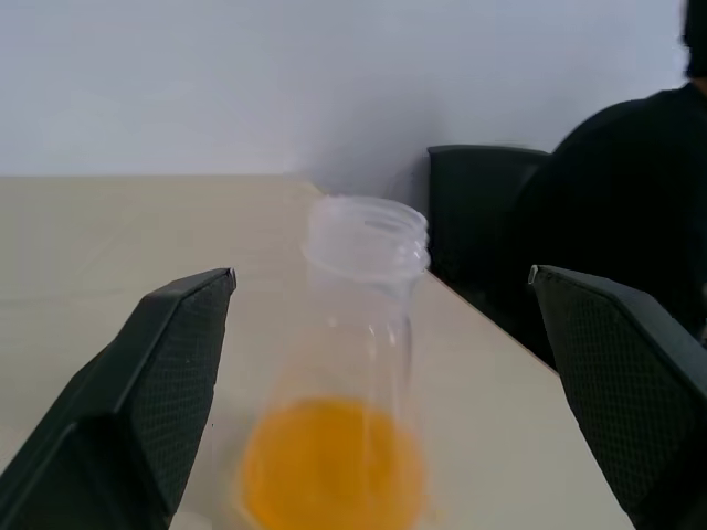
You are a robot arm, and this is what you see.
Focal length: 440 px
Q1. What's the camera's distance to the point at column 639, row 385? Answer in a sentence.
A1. Relative to the camera, the point at column 639, row 385 sits at a depth of 2.6 inches.

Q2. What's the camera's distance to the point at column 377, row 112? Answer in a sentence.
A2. Relative to the camera, the point at column 377, row 112 sits at a depth of 32.9 inches.

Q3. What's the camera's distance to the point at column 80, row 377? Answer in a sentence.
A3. Relative to the camera, the point at column 80, row 377 sits at a depth of 2.4 inches.

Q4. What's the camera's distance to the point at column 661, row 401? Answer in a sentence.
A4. Relative to the camera, the point at column 661, row 401 sits at a depth of 2.4 inches.

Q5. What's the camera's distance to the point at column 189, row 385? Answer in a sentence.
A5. Relative to the camera, the point at column 189, row 385 sits at a depth of 2.9 inches.

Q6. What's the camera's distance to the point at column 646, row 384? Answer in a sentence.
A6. Relative to the camera, the point at column 646, row 384 sits at a depth of 2.5 inches.

